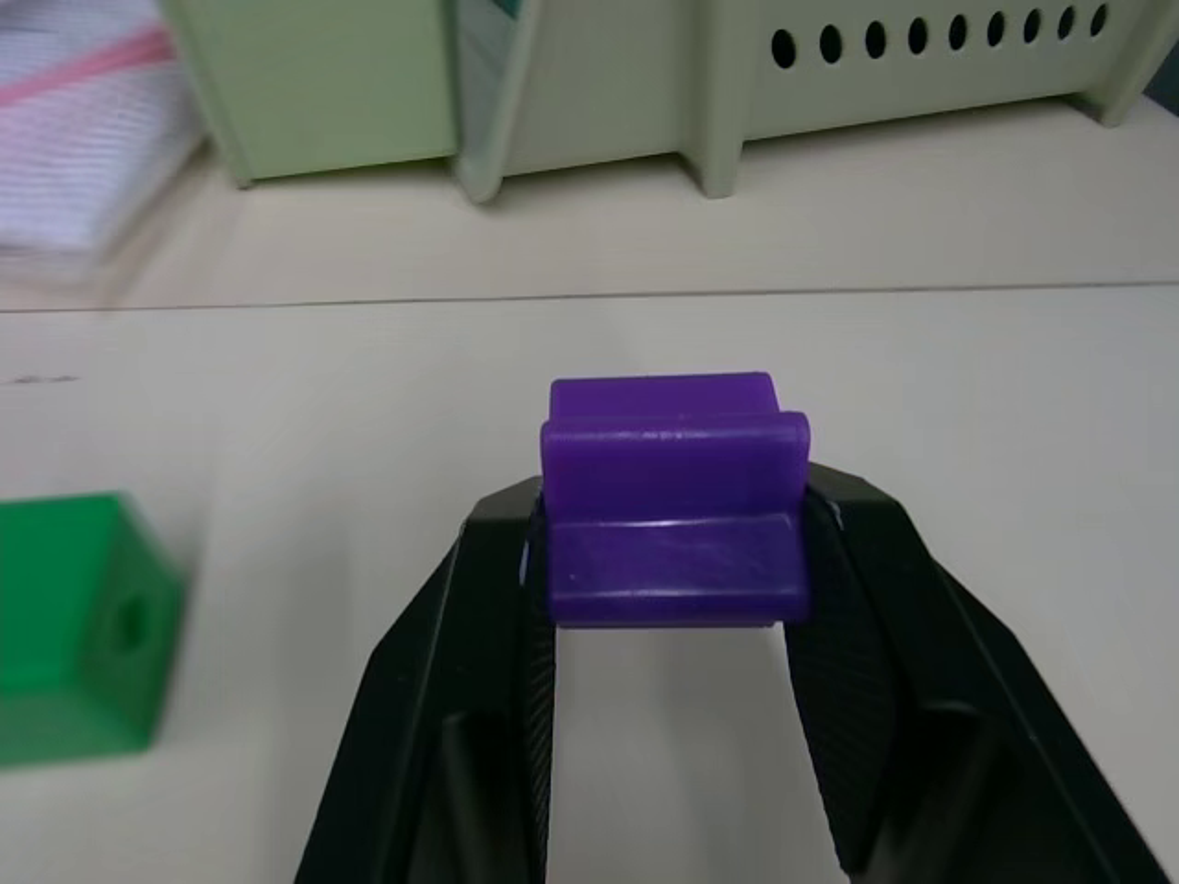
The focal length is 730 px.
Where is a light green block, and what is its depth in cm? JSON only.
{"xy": [308, 83], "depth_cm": 22.2}
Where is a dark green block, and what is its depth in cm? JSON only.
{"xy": [93, 603], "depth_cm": 10.1}
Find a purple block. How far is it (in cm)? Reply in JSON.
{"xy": [673, 474], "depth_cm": 8.0}
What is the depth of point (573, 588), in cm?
8.0
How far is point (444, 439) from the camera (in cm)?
16.3
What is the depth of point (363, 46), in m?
0.217
